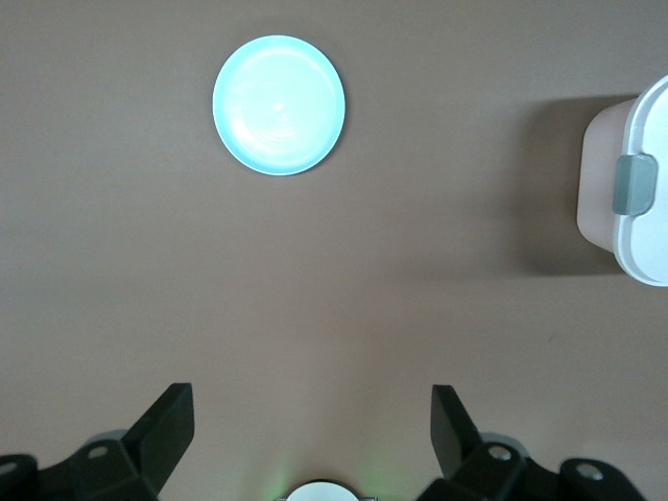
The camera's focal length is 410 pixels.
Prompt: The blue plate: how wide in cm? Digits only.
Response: 18.5

